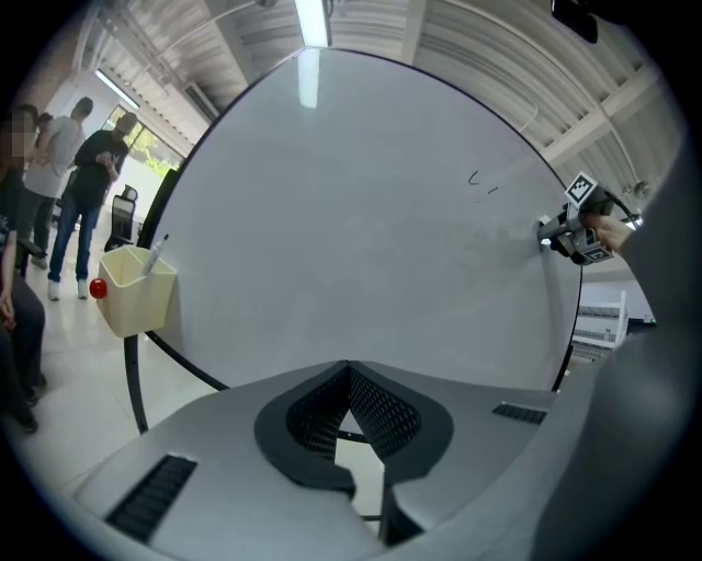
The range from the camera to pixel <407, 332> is 22.9 cm.
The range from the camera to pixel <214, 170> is 21.2 cm.
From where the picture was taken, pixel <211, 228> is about 21.1 cm away.
